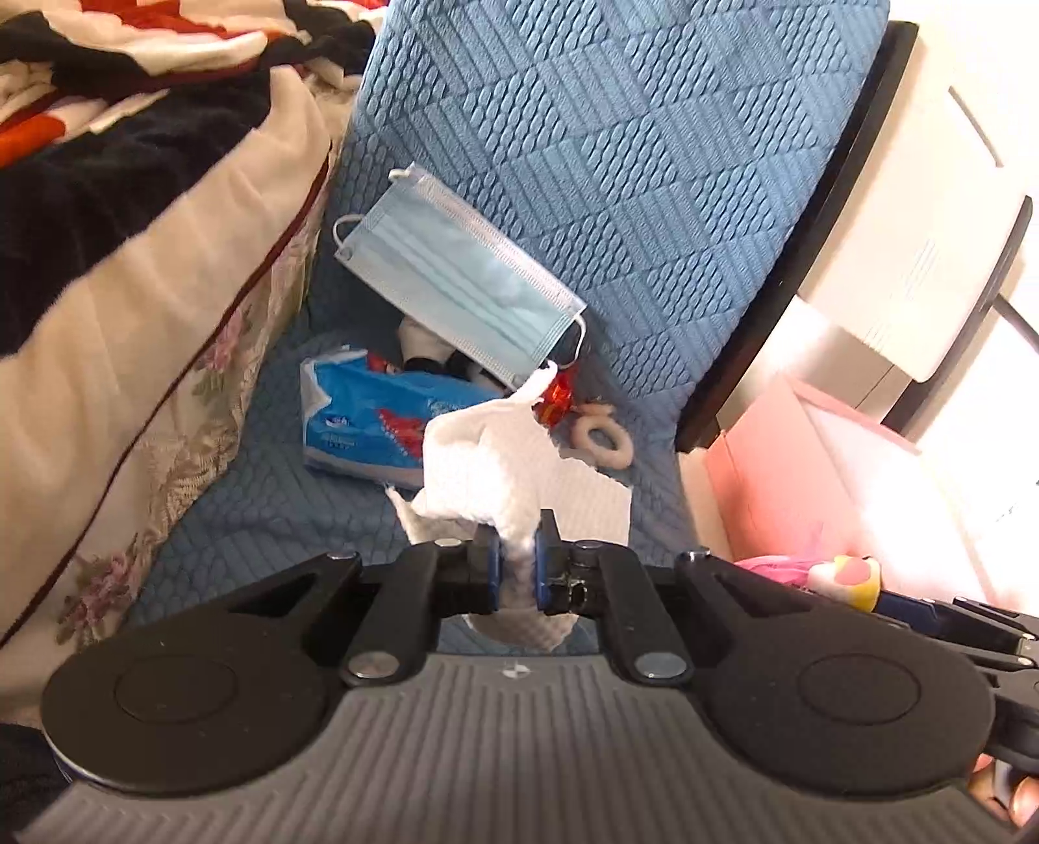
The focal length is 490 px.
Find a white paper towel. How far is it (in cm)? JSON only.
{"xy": [492, 464], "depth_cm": 14.5}
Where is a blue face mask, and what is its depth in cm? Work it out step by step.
Position in the image: (423, 250)
Edge pixels: (422, 325), (499, 231)
Span in pixels = √((499 - 422)² + (325 - 231)²) = 122 px
Actual span ≈ 9.3 cm
Distance from the camera = focal length × actual span / span in pixels = 490 × 9.3 / 122 = 37.4 cm
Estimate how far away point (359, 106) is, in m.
0.286
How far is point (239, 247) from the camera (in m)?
0.226
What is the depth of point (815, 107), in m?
0.280
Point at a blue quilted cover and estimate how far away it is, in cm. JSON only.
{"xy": [650, 147], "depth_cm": 31.8}
